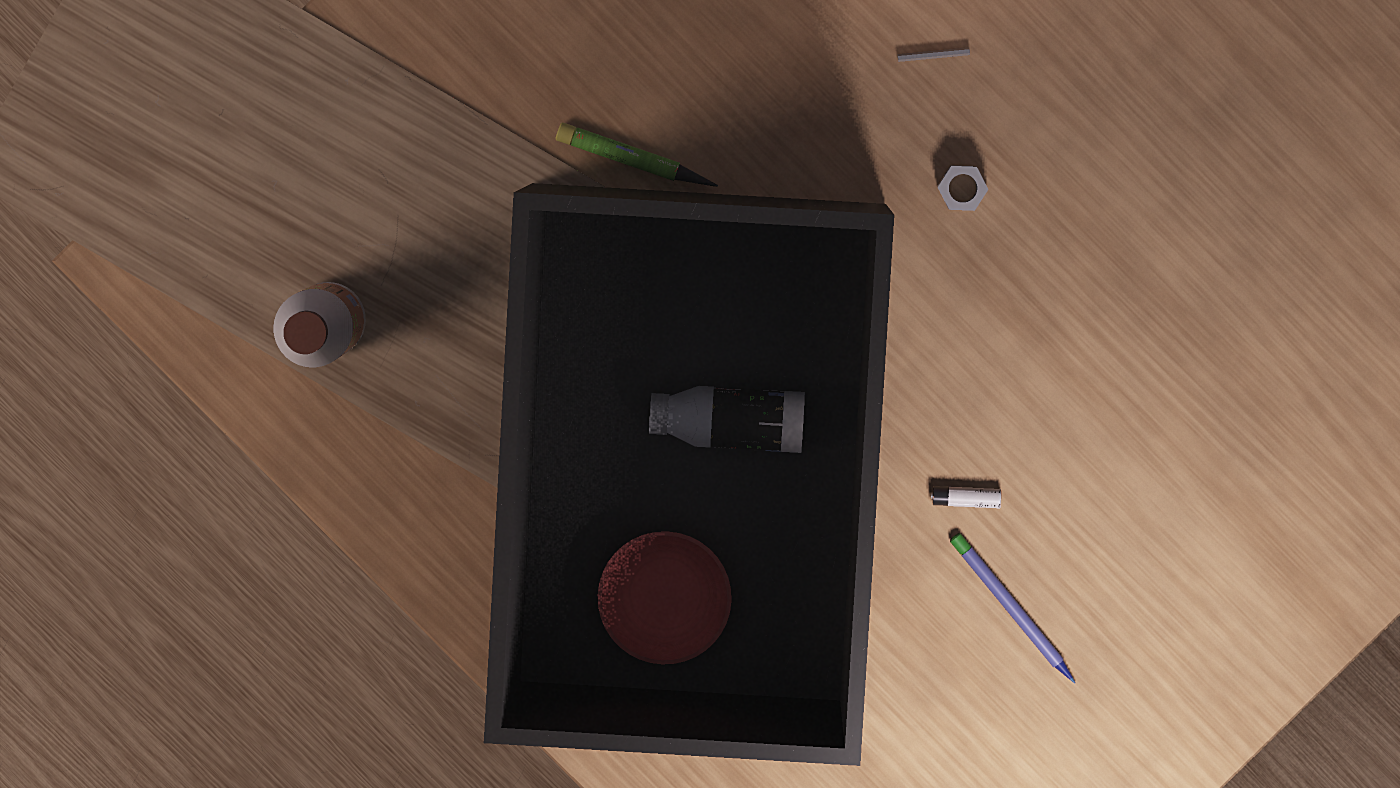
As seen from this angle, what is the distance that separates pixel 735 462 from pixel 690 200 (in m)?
0.265

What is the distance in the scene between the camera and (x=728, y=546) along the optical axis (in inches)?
120.58

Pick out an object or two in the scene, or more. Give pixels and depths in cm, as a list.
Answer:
- bottle (319, 324): 290.3 cm
- battery (966, 497): 304.8 cm

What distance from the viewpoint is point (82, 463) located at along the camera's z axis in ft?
12.277

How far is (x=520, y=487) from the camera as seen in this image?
2922 mm

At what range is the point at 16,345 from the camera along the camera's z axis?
147.04 inches

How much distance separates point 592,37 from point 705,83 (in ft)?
0.293

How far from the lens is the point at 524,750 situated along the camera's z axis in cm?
375.5

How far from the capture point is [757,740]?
2.867m

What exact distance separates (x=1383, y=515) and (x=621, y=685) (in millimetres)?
576

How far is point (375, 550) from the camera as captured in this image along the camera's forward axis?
3.074 meters

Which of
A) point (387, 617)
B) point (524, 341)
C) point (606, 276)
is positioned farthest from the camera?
point (387, 617)

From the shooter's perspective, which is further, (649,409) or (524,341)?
(649,409)

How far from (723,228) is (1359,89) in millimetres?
476

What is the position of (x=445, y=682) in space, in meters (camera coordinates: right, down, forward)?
(-0.230, 0.261, 3.752)

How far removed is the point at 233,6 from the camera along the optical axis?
304.1cm

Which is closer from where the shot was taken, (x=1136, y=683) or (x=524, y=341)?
(x=524, y=341)

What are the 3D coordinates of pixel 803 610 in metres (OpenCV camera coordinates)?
(0.076, 0.160, 3.065)
